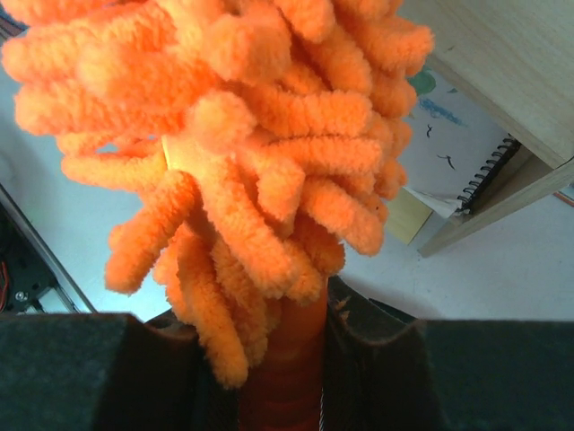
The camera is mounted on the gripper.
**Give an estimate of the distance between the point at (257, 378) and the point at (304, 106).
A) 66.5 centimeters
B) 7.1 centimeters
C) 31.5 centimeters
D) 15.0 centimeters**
B

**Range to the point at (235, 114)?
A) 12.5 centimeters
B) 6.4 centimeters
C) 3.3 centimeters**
B

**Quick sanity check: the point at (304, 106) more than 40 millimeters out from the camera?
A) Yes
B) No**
A

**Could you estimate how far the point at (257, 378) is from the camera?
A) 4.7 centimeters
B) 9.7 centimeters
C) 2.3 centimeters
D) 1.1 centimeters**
B

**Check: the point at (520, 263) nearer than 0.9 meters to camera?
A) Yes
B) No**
A

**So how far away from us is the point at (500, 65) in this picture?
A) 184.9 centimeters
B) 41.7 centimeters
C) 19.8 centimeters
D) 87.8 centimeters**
C

